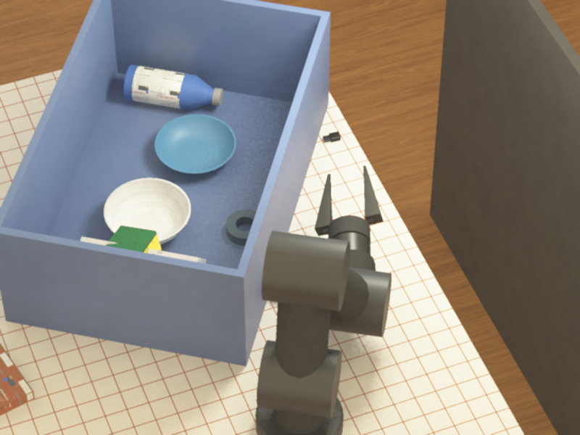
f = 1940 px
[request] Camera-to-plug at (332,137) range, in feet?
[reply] 11.1 feet
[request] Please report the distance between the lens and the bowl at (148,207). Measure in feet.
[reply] 10.8 feet
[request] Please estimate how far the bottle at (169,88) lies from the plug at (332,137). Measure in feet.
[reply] 1.0 feet
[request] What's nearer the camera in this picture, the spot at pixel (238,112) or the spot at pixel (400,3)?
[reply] The spot at pixel (238,112)
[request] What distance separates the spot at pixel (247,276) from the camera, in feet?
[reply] 9.6 feet
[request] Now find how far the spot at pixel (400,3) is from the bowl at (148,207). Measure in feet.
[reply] 5.2 feet
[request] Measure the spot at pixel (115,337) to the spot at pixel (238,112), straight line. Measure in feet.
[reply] 1.8 feet
